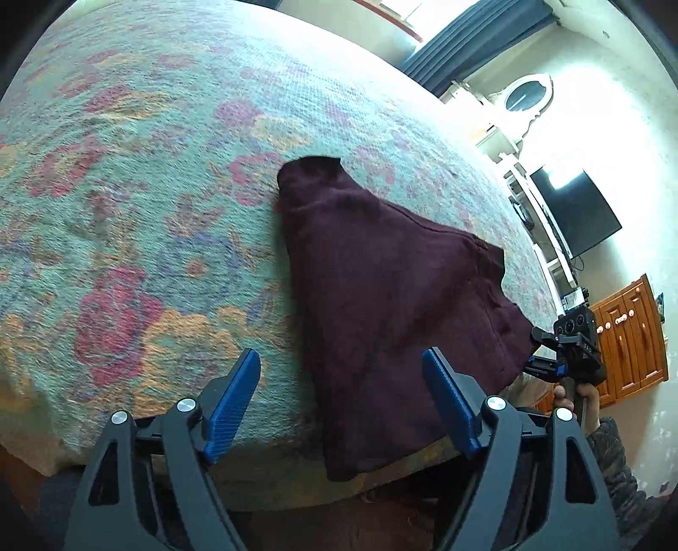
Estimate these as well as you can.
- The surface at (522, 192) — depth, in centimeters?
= 160.7
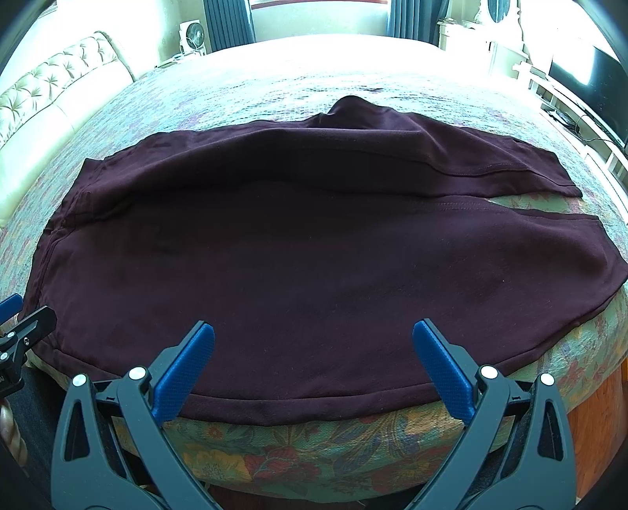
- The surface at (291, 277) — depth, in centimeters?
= 13.7
